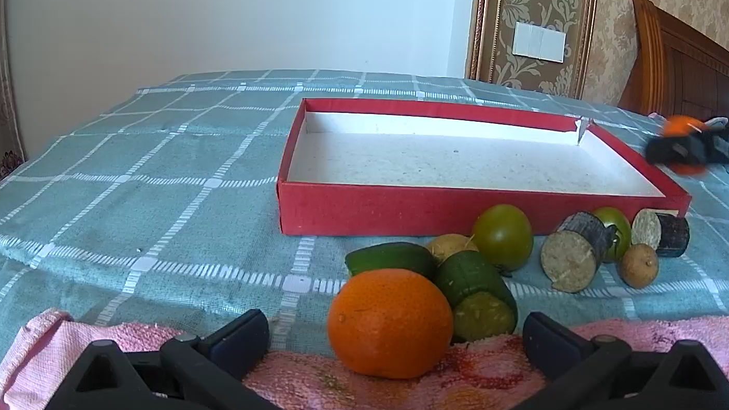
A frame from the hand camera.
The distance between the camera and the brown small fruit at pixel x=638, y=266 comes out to 19.3 centimetres.
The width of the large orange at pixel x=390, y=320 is 4.2 centimetres.
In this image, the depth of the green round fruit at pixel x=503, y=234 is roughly 19.6 centimetres.
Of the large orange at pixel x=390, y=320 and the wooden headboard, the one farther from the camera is the wooden headboard.
